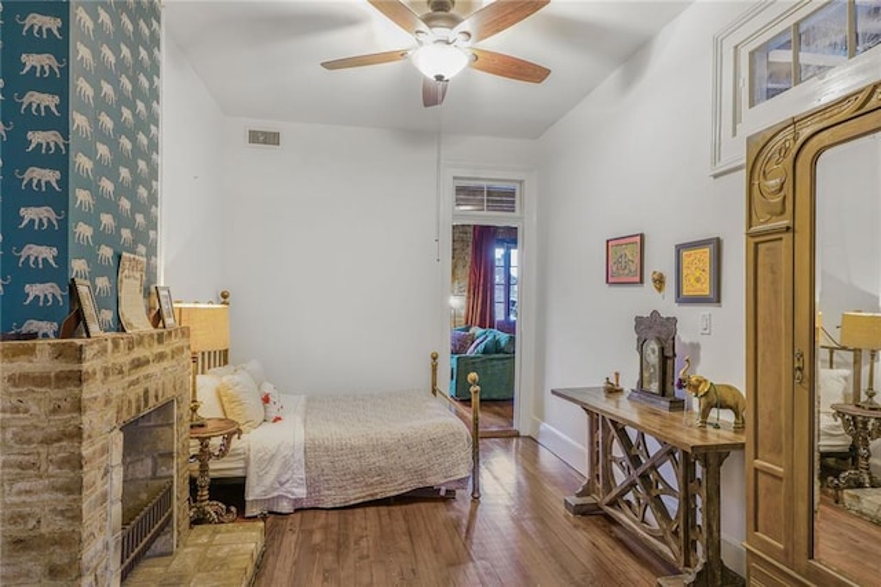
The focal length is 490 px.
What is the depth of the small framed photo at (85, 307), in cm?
163.7
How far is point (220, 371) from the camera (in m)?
3.621
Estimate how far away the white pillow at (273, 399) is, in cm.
358.0
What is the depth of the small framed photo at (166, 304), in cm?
245.7
